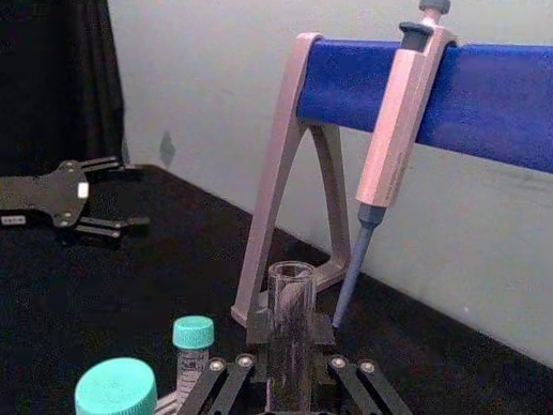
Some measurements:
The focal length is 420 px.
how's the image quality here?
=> grainy and a bit soft
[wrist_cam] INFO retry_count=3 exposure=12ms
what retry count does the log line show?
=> The retry count is 3.
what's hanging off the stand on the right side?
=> a pipette
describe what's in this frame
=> A gripper holds a clear tube over a black table, with teal-capped containers, a pipette on a blue and pale stand, and another robot gripper off to the left.
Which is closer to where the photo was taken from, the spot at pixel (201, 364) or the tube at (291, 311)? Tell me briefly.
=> The tube at (291, 311), it seems.
